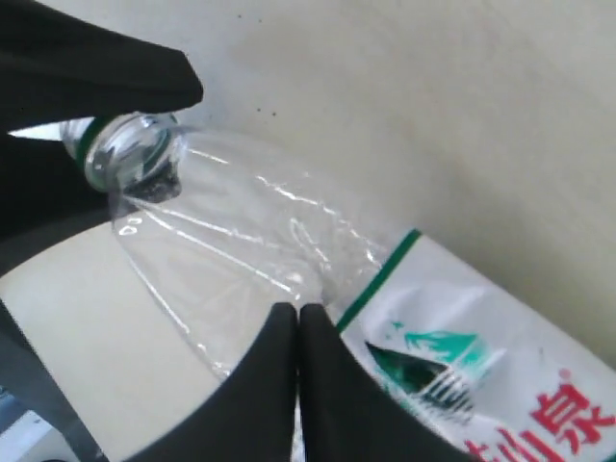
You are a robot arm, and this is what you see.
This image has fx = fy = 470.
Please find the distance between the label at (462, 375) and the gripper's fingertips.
0.04 m
